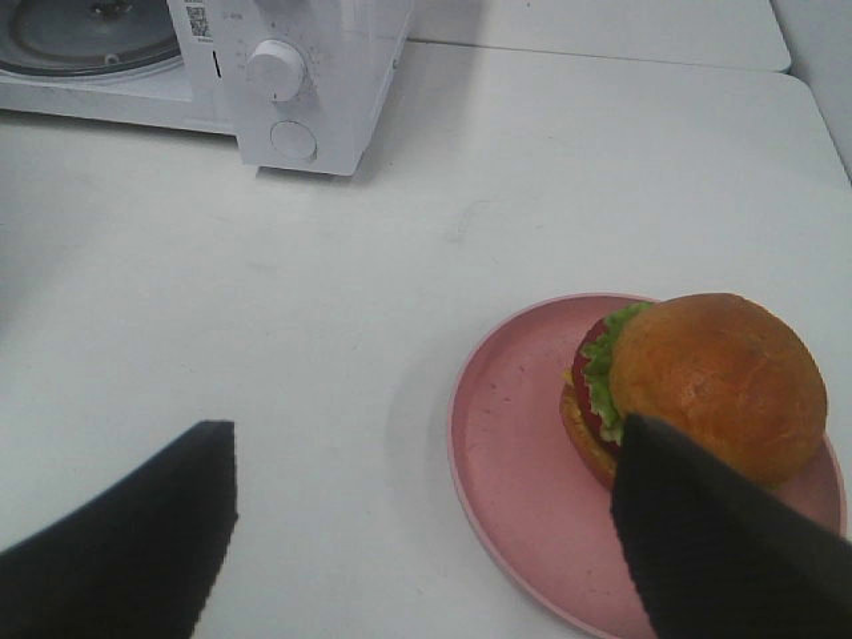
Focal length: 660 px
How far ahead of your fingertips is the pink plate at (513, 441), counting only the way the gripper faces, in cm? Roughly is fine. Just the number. 22
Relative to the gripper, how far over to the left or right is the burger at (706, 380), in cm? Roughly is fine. right: 13
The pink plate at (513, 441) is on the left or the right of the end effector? right
